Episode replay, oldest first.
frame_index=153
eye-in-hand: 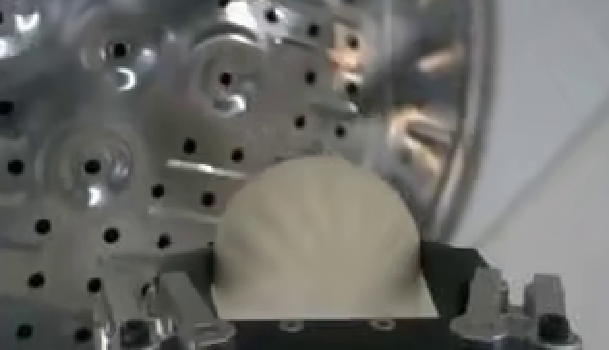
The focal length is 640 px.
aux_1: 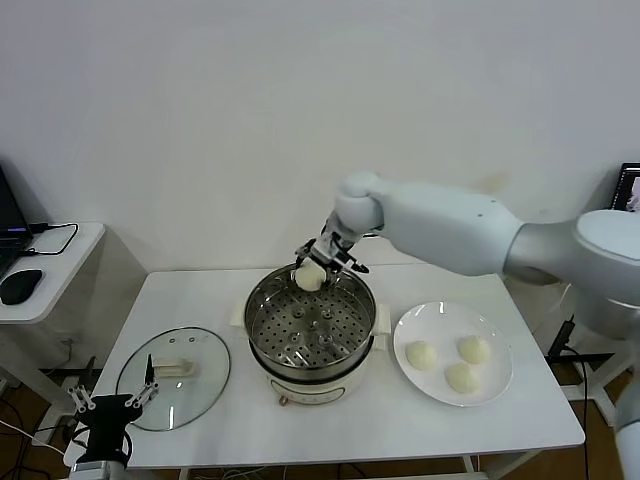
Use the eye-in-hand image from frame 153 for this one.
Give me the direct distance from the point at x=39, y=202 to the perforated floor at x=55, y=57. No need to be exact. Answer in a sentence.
I'd say 6 cm.
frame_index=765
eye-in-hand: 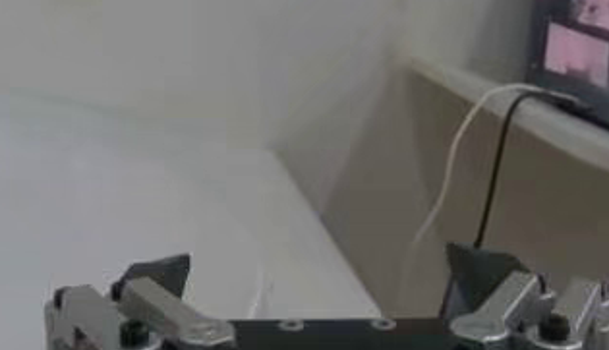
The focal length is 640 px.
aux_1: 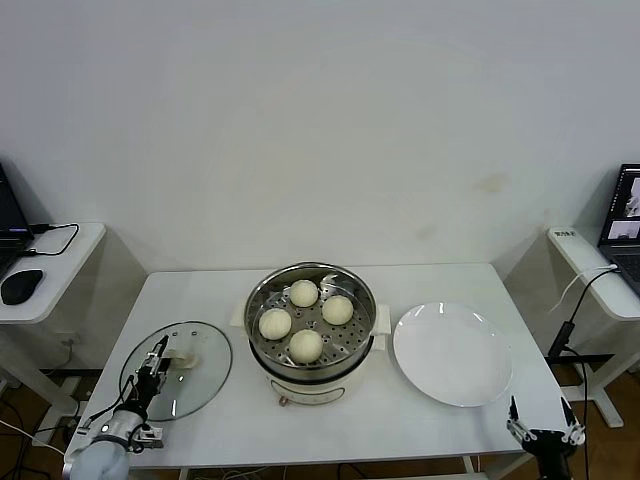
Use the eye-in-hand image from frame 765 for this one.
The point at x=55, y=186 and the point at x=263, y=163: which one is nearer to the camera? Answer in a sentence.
That's the point at x=55, y=186.
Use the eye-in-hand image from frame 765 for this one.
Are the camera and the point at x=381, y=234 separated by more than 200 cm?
No.
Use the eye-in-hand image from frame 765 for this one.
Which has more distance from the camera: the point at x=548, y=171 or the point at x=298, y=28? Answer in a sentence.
The point at x=548, y=171 is the more distant one.
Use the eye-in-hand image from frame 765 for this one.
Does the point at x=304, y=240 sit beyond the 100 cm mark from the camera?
No.
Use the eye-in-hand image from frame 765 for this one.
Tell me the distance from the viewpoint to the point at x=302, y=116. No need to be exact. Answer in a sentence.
The camera is 79 cm from the point at x=302, y=116.
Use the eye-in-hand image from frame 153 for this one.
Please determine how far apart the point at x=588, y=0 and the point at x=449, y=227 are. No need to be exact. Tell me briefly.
About 42 cm, straight-line.
